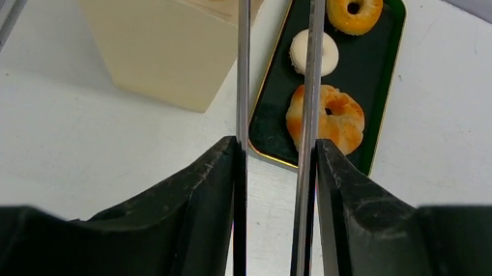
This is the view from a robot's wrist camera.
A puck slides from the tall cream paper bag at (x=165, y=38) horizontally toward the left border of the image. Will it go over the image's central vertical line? no
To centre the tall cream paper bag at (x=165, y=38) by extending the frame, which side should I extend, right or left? left
